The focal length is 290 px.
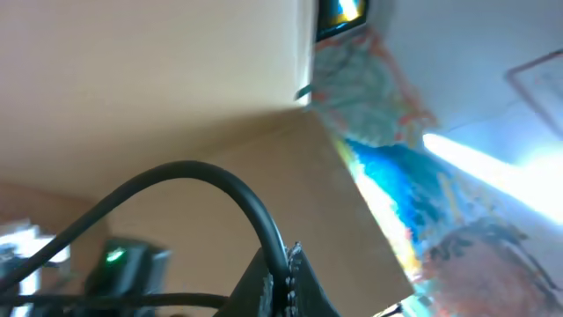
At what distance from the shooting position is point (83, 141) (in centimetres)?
62.3

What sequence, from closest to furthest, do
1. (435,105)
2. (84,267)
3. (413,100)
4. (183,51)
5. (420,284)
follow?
(183,51)
(84,267)
(420,284)
(435,105)
(413,100)

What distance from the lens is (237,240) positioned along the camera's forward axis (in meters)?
0.870

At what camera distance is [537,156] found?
1.718m

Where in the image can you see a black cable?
[212,177]

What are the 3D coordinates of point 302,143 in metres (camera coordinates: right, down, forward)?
(0.065, -0.053, 0.932)

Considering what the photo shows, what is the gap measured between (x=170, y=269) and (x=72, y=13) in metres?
0.730

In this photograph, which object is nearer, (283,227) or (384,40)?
(283,227)

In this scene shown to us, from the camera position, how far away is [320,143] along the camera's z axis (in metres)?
0.925

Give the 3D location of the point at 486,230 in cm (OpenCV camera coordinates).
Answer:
(149.8, 52.1, 207.4)

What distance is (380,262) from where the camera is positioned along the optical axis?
803 millimetres

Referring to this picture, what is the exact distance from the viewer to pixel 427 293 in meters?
2.022

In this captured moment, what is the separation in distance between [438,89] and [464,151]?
1.698 ft

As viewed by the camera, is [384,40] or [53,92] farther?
[384,40]

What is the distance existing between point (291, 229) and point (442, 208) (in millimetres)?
1776

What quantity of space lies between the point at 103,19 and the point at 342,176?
702mm

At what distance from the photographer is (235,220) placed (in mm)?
886

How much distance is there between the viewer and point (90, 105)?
1.765 ft
